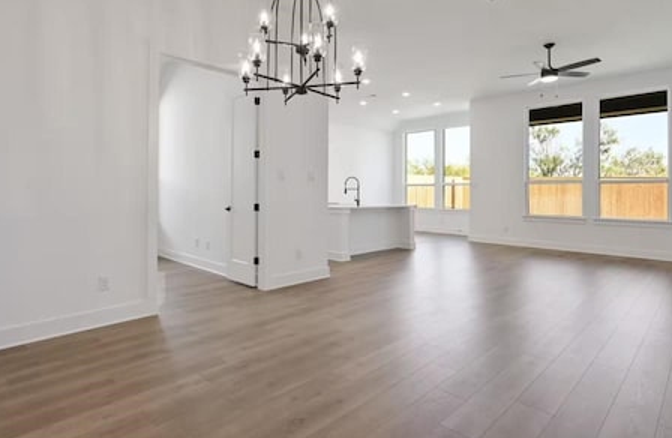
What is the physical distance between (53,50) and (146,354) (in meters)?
2.41

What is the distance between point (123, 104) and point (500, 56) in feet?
17.6

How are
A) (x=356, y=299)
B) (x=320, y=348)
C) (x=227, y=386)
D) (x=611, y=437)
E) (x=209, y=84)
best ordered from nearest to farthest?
(x=611, y=437) < (x=227, y=386) < (x=320, y=348) < (x=356, y=299) < (x=209, y=84)

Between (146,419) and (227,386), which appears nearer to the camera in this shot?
(146,419)

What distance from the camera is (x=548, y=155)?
26.6ft

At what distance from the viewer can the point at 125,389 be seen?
2.29 m

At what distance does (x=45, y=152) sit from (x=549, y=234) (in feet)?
27.2

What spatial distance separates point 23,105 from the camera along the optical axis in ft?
9.08

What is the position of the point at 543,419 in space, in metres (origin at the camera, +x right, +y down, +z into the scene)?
(1.02, 0.98, 2.10)

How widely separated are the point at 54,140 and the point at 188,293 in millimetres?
2106

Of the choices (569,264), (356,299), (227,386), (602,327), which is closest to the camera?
(227,386)

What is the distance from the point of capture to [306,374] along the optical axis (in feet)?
8.32

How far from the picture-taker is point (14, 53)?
2707 millimetres

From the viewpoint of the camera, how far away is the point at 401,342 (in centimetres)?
308

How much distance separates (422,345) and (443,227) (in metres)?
8.20

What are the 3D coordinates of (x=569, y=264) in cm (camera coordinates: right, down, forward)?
(358, 68, 640)

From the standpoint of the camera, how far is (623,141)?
7214 millimetres

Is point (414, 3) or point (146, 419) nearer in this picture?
point (146, 419)

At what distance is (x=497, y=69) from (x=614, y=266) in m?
3.60

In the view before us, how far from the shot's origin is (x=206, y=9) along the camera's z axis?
3.77 meters

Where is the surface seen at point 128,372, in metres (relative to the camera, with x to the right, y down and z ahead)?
(-1.31, 0.95, 2.49)

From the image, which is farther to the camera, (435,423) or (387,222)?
(387,222)

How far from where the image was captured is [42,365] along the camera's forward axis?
2562 millimetres
